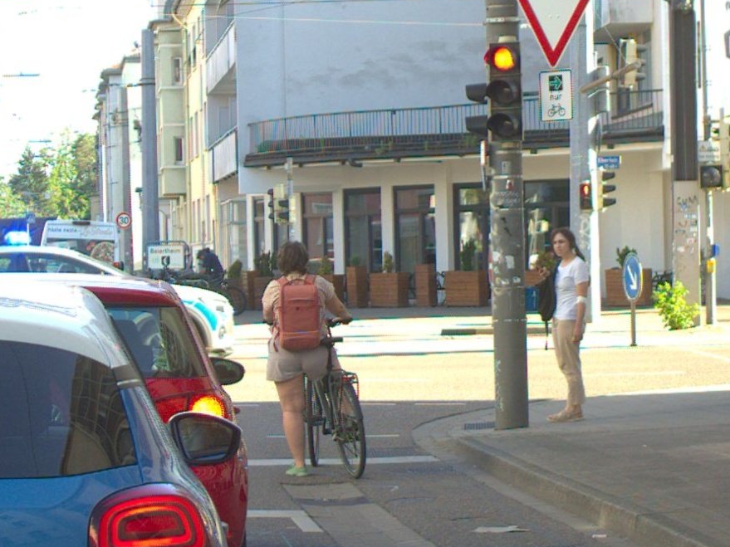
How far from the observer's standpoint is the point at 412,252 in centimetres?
6806

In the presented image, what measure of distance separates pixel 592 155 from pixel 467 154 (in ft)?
10.7

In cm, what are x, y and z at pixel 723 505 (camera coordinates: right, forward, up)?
(198, 1583, -128)

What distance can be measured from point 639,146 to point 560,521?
159 ft

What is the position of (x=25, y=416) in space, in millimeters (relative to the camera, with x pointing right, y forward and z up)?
(-698, 5831, -293)

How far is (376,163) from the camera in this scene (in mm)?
73545

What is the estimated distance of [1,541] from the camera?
5620 millimetres

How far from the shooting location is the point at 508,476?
20.1 metres

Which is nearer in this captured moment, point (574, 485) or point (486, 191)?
point (574, 485)

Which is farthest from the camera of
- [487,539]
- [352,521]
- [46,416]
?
[352,521]

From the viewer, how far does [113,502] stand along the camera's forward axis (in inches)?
229

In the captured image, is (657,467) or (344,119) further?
(344,119)

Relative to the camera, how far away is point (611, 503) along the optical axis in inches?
648

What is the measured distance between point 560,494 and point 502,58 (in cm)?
5679

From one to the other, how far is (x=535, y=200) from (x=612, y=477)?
51568 millimetres

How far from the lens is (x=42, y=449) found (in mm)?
5655

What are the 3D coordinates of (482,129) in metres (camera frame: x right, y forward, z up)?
(3.08, 74.47, 3.73)

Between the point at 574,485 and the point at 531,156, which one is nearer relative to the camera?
the point at 574,485

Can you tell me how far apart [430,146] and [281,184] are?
25.1ft

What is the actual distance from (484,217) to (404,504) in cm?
5255

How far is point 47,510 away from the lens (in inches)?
223

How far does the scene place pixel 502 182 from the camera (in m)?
70.3

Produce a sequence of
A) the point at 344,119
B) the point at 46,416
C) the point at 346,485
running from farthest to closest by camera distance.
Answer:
1. the point at 344,119
2. the point at 346,485
3. the point at 46,416
